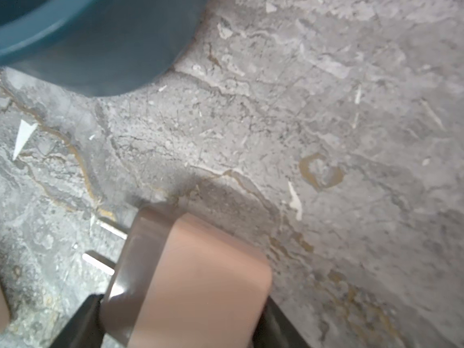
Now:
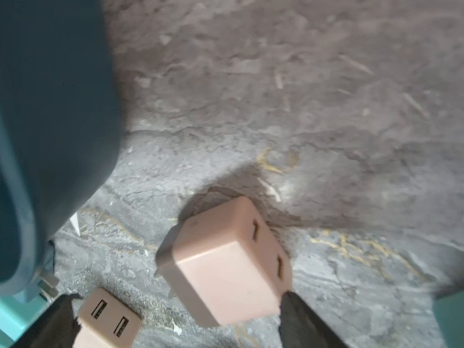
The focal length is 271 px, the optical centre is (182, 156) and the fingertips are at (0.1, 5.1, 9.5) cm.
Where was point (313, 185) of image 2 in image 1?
[344, 215]
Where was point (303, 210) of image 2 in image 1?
[320, 241]
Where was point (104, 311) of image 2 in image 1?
out of view
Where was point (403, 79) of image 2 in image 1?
out of view
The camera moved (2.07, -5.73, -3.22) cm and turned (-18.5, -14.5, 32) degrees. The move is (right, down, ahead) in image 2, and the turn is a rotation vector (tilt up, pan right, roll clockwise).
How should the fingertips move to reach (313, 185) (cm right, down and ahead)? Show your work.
Match in image 1: (344, 215)
Lens distortion: small
Corrected for the turn = (344, 215) rotated by (18.5, 14.5, -32) degrees = (446, -10)
Parallax in y = -10 − 185 = -195 px
Pixels from centre = -10 − 156 = -166 px
Depth = (focal length × move down − pixels from centre × move ahead) / parallax = (271 × (-5.73) − (-166) × (-3.22)) / (-195) = (-1552.83 − 534.52) / (-195) = -2087.35 / (-195) = 10.7 cm
Right of the camera ≈ 5.1 cm
Down from the camera ≈ 1.0 cm
Offset = (right, down, depth) − fingertips = (5.1, 1.0, 10.7) − (0.1, 5.1, 9.5) = (5.0, -4.1, 1.2) cm
If I closed now, would that point be between the fingertips? no
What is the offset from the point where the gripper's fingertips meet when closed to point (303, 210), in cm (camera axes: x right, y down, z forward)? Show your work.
Match in image 1: (320, 241)
Lens distortion: small
Corrected for the turn = (320, 241) rotated by (18.5, 14.5, -32) degrees = (423, 39)
Parallax in y = 39 − 210 = -171 px
Pixels from centre = 39 − 156 = -117 px
Depth = (focal length × move down − pixels from centre × move ahead) / parallax = (271 × (-5.73) − (-117) × (-3.22)) / (-171) = (-1552.83 − 376.74) / (-171) = -1929.57 / (-171) = 11.3 cm
Right of the camera ≈ 5.0 cm
Down from the camera ≈ 2.1 cm
Offset = (right, down, depth) − fingertips = (5.0, 2.1, 11.3) − (0.1, 5.1, 9.5) = (4.9, -3.0, 1.8) cm
If I closed now, would that point be between the fingertips? no
